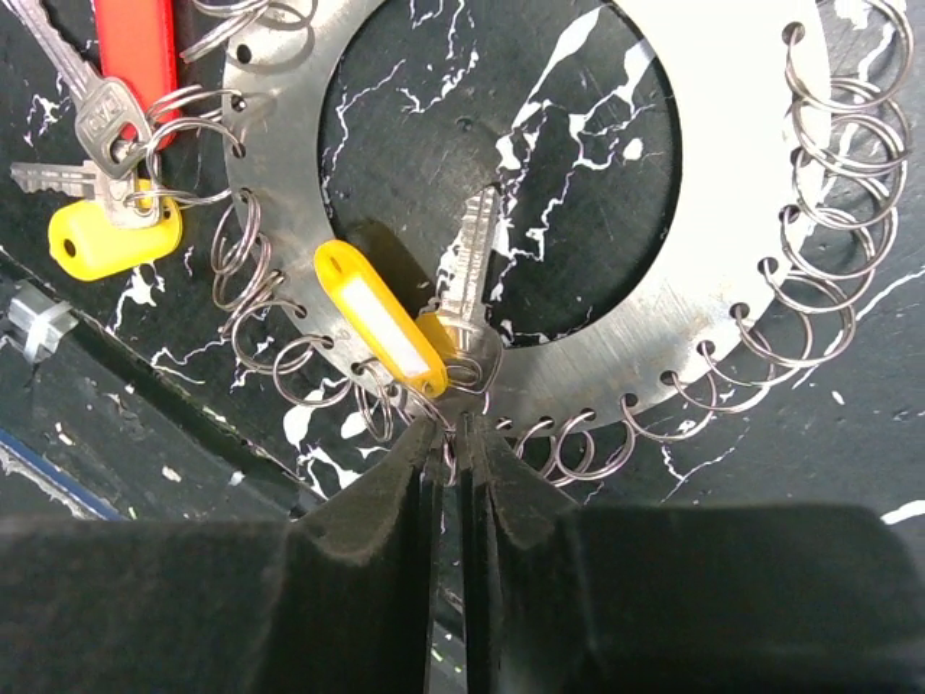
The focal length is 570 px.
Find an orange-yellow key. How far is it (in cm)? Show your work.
Pixel: (351, 282)
Opposite edges: (322, 244), (437, 395)
Apparent size = √((437 − 322)² + (395 − 244)²) = 190 px
Actual size ≈ 4.9 cm
Depth = focal length × actual size ÷ apparent size = 570 × 4.9 ÷ 190 = 14.7 cm
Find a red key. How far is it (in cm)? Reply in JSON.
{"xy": [133, 28], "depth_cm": 13.7}
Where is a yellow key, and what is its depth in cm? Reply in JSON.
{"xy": [88, 246], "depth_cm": 16.3}
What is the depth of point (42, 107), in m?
0.156
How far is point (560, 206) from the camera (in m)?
0.136
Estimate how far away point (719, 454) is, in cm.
15.3
